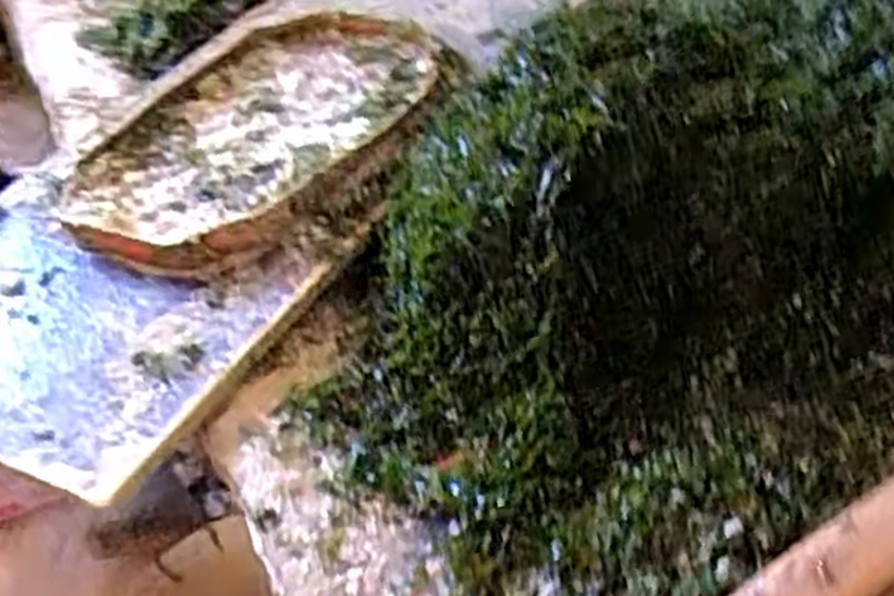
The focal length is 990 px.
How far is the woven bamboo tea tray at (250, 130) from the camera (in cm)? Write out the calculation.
Opposite edges: (89, 248), (418, 29)
Physical span: about 34.9 cm
Span in pixels = sqrt((418 - 89)^2 + (248 - 29)^2) = 395 px
Depth = focal length * physical span / span in pixels = 990 * 34.9 / 395 = 87.5 cm
